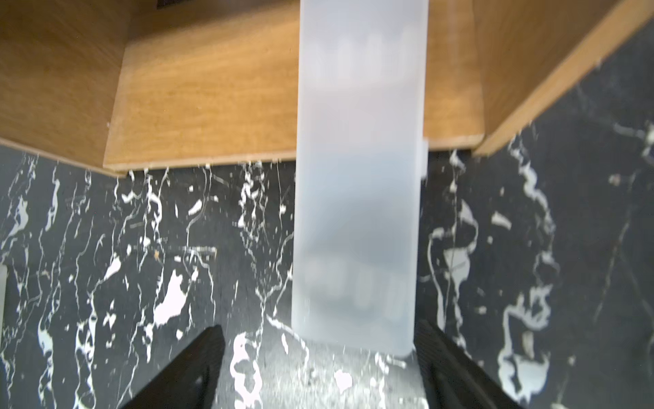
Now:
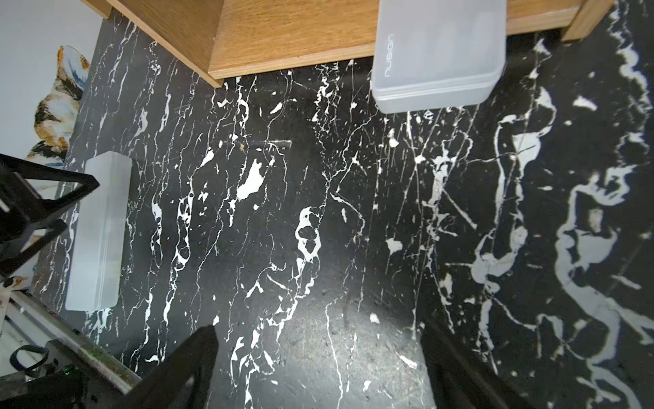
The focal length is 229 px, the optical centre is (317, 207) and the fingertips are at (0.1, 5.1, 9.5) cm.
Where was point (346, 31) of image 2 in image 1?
[263, 134]
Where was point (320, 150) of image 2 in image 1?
[250, 261]
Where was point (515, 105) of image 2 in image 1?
[441, 217]
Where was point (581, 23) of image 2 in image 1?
[488, 146]
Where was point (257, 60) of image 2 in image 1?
[163, 156]
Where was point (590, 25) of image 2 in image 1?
[495, 147]
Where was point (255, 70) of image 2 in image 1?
[164, 165]
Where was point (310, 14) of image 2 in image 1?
[222, 108]
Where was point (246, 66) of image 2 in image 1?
[150, 162]
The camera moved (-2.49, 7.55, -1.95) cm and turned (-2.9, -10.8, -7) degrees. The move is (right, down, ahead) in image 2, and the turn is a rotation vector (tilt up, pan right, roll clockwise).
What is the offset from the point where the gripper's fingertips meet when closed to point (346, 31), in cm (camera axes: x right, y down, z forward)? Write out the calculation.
In image 1: (263, 134)
Lens distortion: small, but non-square pixels can throw off triangulation
Depth ≈ 19.7 cm
Right of the camera ≈ 2.5 cm
Down from the camera ≈ -14.1 cm
From the fingertips = (right, down, depth) - fingertips = (2.5, -14.1, 19.7) - (0.1, 5.1, 9.5) = (2.4, -19.2, 10.2) cm
Is that point where the fingertips would close? no
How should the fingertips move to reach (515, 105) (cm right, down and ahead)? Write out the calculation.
In image 1: (441, 217)
Lens distortion: small
Corrected for the turn = (441, 217) rotated by (2.9, 10.8, 7) degrees = (502, 226)
Parallax in y = 226 - 105 = 121 px
Pixels from centre = 226 - 207 = 19 px
Depth = (focal length · move down - pixels from centre · move ahead) / parallax = (229 · 7.55 - 19 · (-1.95)) / 121 = (1728.95 - (-37.05)) / 121 = 1766 / 121 = 14.6 cm
Right of the camera ≈ 12.7 cm
Down from the camera ≈ -6.1 cm
From the fingertips = (right, down, depth) - fingertips = (12.7, -6.1, 14.6) - (0.1, 5.1, 9.5) = (12.6, -11.2, 5.1) cm
Is that point where the fingertips would close? no
